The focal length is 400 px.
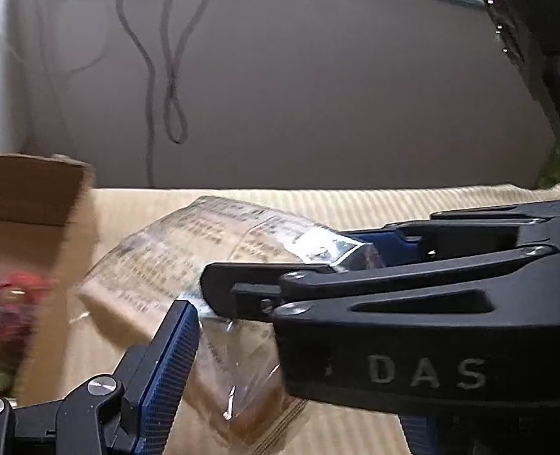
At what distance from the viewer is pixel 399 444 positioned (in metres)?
0.21

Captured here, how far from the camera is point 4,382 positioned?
0.18m

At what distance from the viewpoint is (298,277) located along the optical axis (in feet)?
0.30

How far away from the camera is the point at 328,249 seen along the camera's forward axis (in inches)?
5.69

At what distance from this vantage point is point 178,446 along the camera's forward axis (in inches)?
7.48

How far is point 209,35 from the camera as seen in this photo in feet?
1.75

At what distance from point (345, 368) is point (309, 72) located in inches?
23.60

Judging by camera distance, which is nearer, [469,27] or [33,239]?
[33,239]

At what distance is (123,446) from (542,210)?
0.464 ft

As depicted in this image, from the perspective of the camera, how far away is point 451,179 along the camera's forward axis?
82.0 cm

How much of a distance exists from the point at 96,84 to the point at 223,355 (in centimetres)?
57.3

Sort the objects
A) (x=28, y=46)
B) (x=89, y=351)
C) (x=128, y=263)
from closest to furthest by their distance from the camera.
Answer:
(x=128, y=263)
(x=89, y=351)
(x=28, y=46)

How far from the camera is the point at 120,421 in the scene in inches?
2.87

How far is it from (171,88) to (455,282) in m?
0.60

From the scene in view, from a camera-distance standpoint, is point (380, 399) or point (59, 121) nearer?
point (380, 399)

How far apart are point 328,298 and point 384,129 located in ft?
2.20

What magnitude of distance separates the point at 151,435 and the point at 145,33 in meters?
0.58

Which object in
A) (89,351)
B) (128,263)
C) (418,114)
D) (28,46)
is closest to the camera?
(128,263)

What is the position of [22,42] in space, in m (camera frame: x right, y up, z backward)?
(-0.405, 0.280, -0.476)

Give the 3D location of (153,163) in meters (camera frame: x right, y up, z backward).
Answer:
(-0.222, 0.109, -0.666)

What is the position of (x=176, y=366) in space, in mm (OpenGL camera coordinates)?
(-27, -36, -97)

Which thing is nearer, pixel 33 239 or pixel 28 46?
pixel 33 239

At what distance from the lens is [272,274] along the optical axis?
117 millimetres
